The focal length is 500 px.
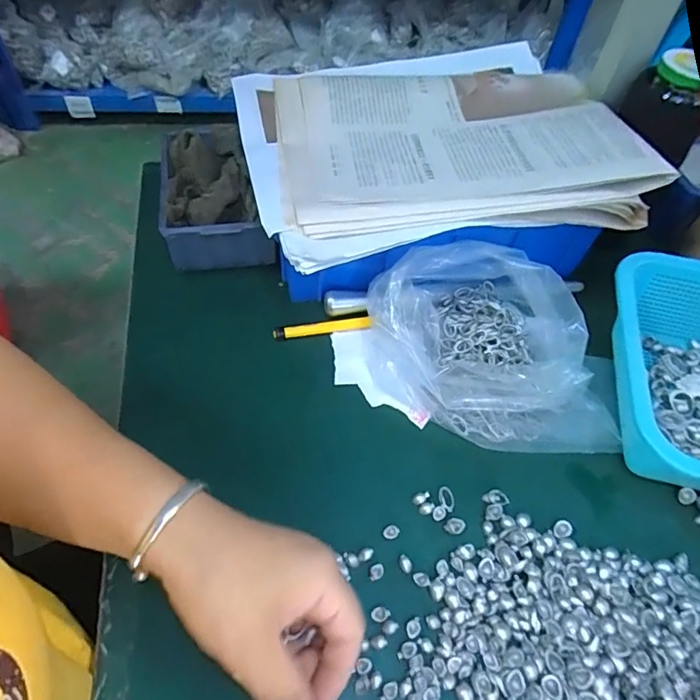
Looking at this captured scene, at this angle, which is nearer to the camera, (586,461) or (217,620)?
(217,620)

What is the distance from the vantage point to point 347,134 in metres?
0.405

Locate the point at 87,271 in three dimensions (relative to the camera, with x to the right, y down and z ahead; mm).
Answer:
(-763, -228, 1461)

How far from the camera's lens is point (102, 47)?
1820mm

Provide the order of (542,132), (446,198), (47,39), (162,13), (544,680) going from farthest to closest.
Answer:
(47,39)
(162,13)
(542,132)
(446,198)
(544,680)

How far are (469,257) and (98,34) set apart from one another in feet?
6.750

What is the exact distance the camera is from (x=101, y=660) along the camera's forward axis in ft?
0.911

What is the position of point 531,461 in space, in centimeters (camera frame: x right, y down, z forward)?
(13.3, 8.2, 36.7)

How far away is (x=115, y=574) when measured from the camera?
0.304 m

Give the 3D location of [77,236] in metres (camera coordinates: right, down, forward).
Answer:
(-0.842, -0.352, 1.555)

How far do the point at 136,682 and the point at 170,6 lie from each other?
1931 millimetres

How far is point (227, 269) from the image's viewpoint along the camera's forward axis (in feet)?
1.492

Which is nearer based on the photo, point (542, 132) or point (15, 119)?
point (542, 132)

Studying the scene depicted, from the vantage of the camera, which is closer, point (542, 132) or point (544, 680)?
point (544, 680)

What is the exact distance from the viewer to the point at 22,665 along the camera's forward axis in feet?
0.601

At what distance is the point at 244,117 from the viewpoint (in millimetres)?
423

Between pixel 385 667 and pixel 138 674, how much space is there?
0.136 meters

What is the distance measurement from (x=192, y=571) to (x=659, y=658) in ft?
0.857

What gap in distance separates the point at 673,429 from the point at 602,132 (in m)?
0.234

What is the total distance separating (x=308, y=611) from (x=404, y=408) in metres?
0.177

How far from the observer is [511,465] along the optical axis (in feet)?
1.195

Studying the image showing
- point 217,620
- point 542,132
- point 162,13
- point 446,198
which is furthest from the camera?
point 162,13

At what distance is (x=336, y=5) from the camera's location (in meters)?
1.542
